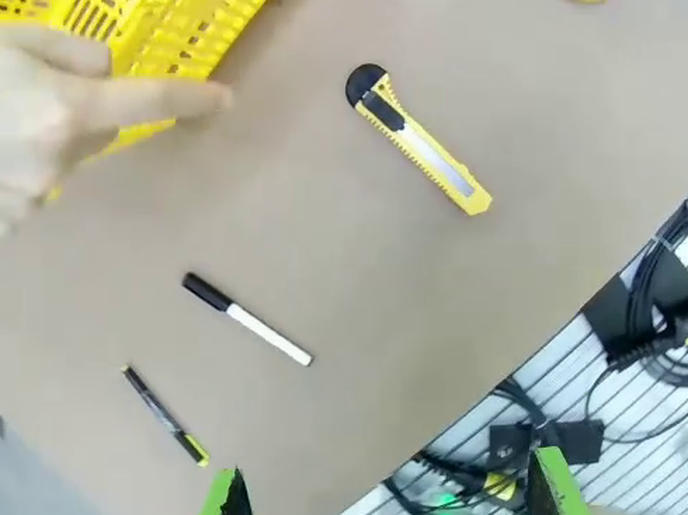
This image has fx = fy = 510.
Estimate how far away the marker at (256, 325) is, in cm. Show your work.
Real size ~ 13.7 cm
Edges: (184, 277), (311, 362)
Apparent size = sqrt((311 - 184)**2 + (362 - 277)**2) = 153 px
Depth = focal length * real size / apparent size = 510 * 13.7 / 153 = 45.7 cm
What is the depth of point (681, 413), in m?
0.57
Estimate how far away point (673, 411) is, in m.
0.57
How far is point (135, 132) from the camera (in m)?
0.32
